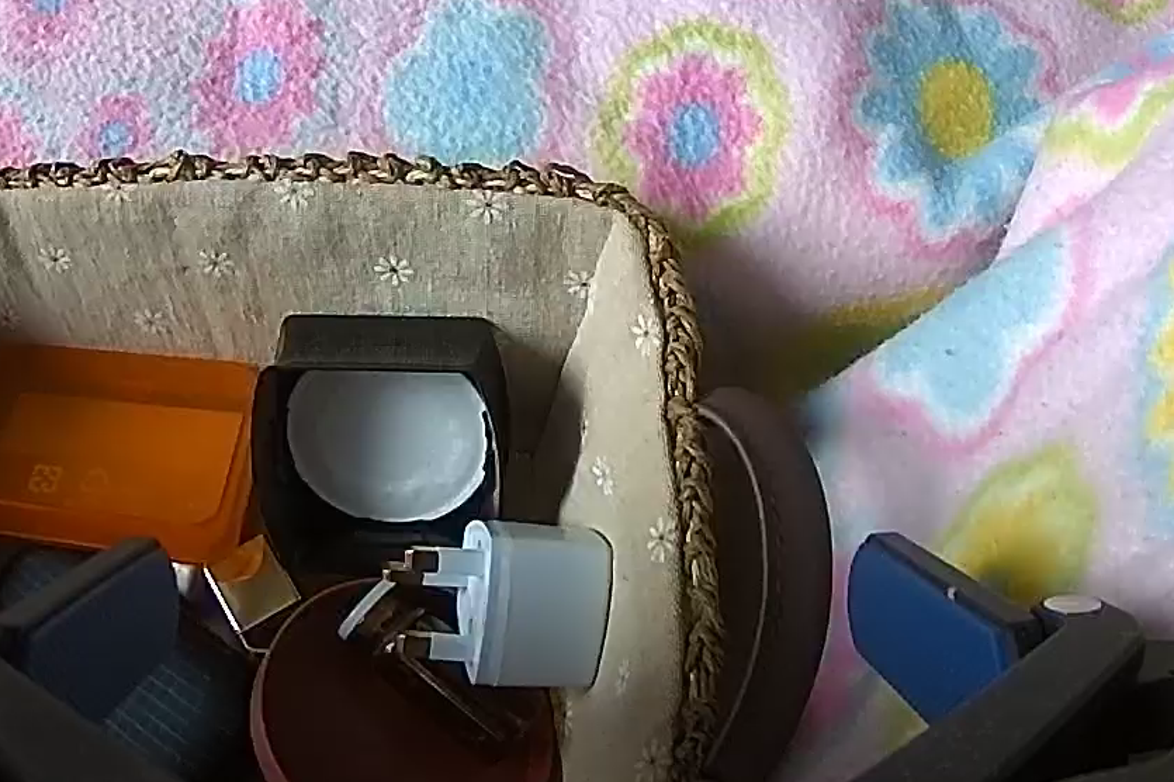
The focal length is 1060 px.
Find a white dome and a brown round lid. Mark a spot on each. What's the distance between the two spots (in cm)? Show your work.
White dome: pixel (390, 436), depth ≈ 27.2 cm
Brown round lid: pixel (397, 732), depth ≈ 24.1 cm
Offset across the image ≈ 7.0 cm
Depth offset = 27.2 - 24.1 = 3.1 cm
Straight-line distance = √(offset across the image² + depth offset²) = √(7.0² + 3.1²) = 7.7 cm
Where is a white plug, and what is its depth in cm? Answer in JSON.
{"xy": [537, 605], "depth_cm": 22.3}
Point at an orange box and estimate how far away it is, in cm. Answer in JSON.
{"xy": [101, 443], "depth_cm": 26.9}
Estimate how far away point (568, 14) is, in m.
0.278
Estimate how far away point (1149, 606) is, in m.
0.118
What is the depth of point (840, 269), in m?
0.251
